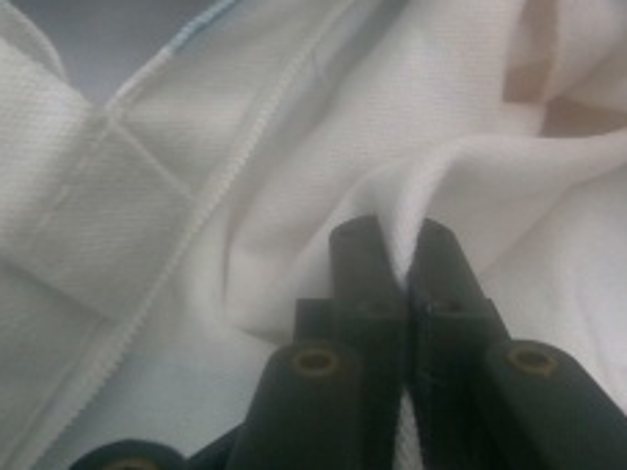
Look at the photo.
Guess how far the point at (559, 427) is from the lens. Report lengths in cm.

6

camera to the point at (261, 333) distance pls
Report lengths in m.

0.13

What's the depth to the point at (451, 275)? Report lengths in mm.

87

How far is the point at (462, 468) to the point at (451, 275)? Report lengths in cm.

3

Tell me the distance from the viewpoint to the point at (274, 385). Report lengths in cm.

7

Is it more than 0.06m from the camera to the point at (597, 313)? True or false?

true

